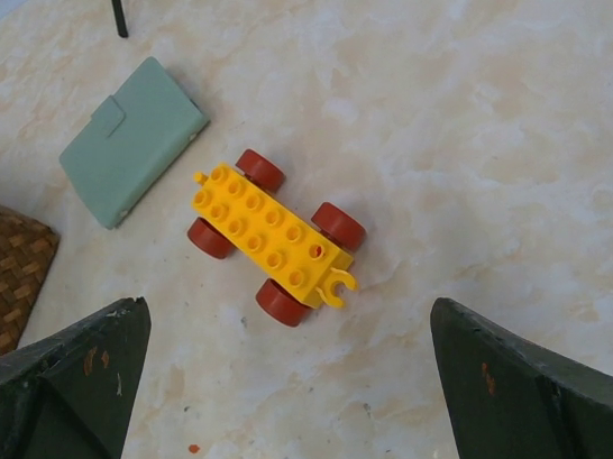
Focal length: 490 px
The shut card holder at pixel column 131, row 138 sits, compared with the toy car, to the left in the photo.
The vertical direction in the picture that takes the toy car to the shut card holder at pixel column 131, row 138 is up.
